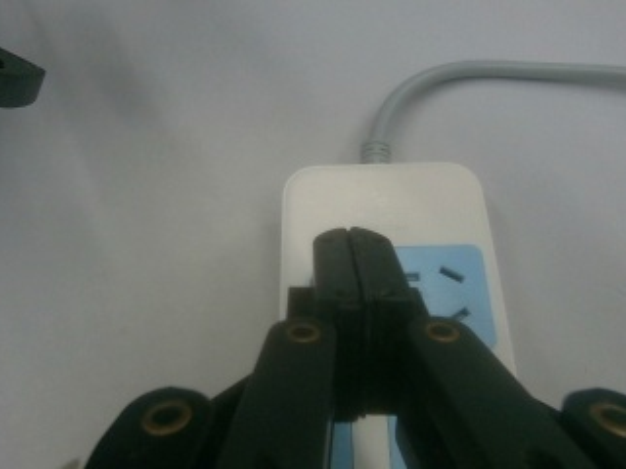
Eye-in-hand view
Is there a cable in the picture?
Yes, there is.

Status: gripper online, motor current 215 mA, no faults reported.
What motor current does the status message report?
215 mA

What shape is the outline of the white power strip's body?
Rectangle with rounded corners

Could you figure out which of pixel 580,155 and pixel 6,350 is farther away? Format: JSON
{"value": "pixel 580,155"}

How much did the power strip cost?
The photo doesn't show a price, so I can't tell how much it cost.

